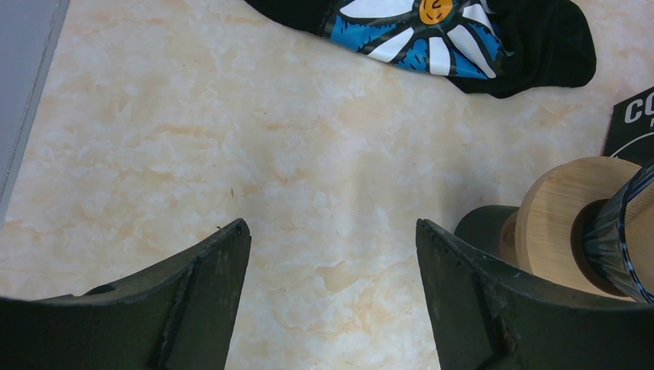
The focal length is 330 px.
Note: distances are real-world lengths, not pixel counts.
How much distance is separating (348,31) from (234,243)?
1.005 ft

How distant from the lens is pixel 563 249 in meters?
0.21

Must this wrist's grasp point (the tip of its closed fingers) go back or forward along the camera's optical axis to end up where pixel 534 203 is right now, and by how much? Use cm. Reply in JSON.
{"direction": "forward", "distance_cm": 6.2}

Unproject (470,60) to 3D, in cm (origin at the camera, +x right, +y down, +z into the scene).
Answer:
(15.0, -13.6, 36.0)

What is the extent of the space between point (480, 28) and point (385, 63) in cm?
10.4

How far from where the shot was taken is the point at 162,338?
2.90 inches

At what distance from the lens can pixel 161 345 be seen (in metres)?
0.07

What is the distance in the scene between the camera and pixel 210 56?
14.52 inches

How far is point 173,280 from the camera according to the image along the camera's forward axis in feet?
0.27

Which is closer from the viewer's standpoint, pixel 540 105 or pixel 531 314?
pixel 531 314

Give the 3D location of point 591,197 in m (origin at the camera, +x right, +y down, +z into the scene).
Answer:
(0.168, 0.008, 0.214)

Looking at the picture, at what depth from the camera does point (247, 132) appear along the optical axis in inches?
13.95

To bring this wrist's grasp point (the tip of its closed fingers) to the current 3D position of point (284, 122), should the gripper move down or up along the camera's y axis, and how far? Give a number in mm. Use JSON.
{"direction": "up", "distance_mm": 86}

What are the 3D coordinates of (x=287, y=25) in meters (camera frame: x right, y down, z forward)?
(-0.052, -0.182, 0.378)

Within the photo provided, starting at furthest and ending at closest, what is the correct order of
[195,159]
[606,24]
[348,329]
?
[606,24] > [195,159] > [348,329]

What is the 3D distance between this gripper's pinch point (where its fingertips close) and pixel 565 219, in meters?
0.16

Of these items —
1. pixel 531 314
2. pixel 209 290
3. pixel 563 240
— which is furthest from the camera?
pixel 563 240

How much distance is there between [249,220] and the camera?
336mm

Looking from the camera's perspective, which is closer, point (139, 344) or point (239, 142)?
point (139, 344)

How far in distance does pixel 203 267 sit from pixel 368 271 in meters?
0.26

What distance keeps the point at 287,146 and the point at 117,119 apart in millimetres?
180

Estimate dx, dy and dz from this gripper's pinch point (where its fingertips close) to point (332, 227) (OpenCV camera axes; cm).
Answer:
(-0.1, 2.4, 19.2)

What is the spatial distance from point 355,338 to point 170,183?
9.45 inches

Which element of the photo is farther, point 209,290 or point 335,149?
point 335,149

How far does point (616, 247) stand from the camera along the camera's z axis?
162 mm

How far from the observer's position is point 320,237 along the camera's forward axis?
33.9 cm

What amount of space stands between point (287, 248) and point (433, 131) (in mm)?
204
